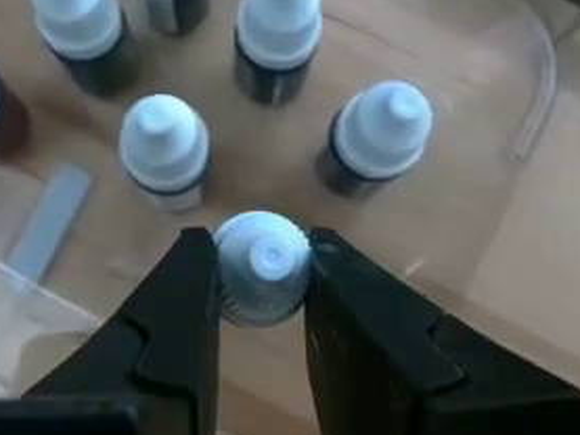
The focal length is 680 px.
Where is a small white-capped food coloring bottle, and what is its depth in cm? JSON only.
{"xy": [260, 264], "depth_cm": 9.4}
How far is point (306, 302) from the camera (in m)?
0.093
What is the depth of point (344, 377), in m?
0.078
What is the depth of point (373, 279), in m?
0.085
